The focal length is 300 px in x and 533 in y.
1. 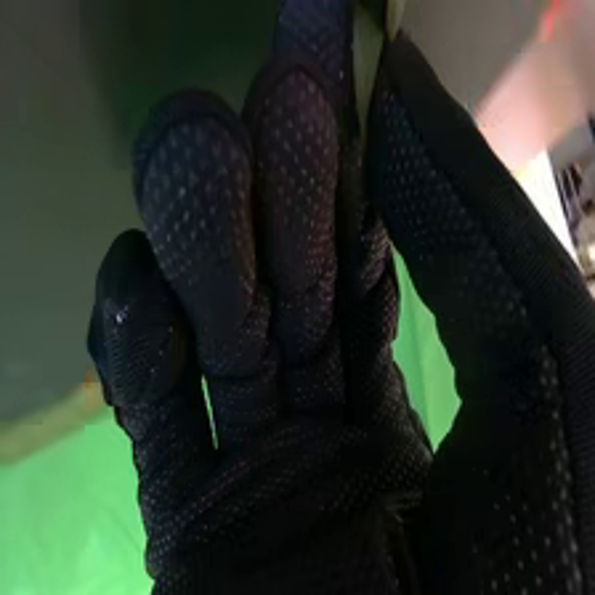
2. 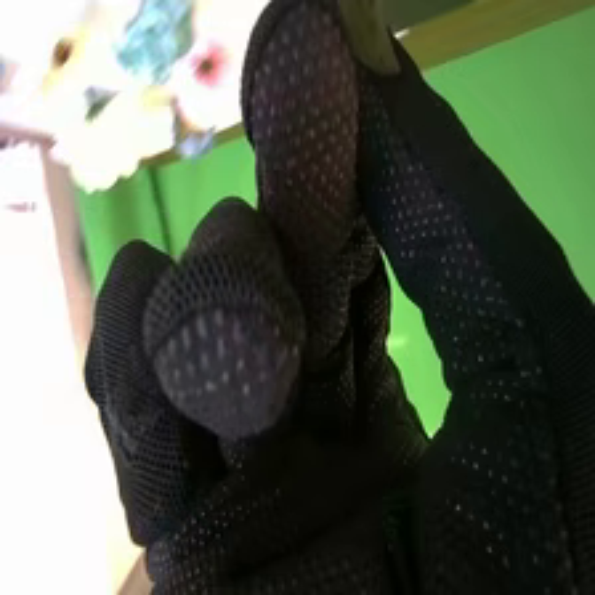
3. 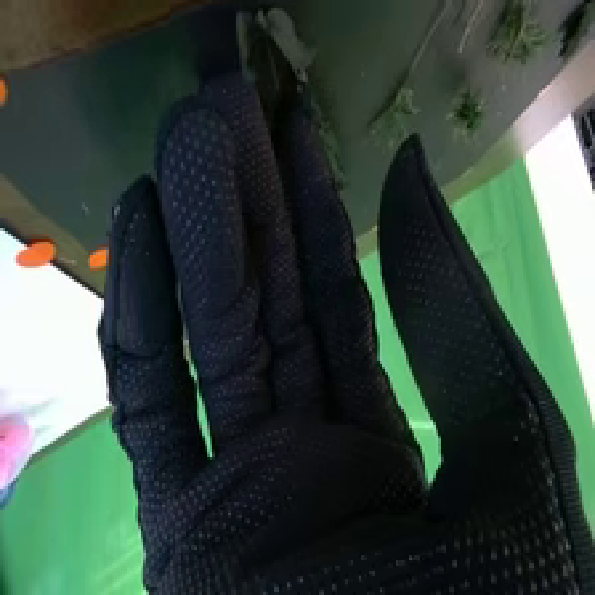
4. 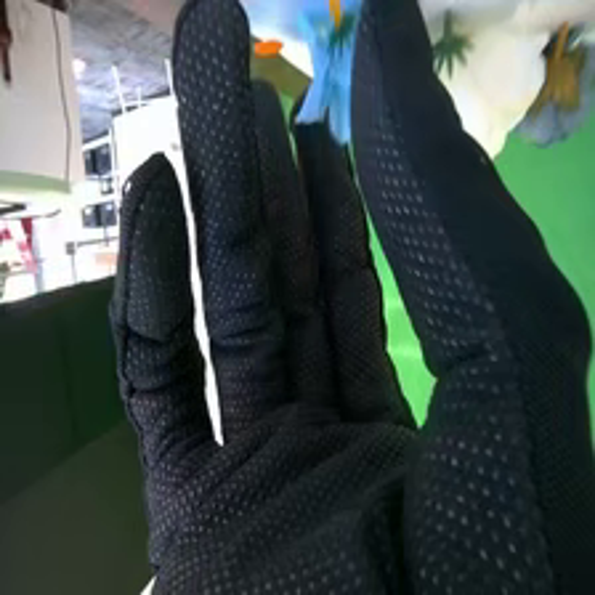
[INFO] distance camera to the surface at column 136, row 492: 61.3 centimeters
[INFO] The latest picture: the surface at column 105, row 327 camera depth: 58.3 centimeters
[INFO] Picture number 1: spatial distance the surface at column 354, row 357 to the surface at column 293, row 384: 2.2 centimeters
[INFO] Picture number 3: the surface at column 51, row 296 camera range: 16.7 centimeters
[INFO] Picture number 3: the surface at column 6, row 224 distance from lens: 12.2 centimeters
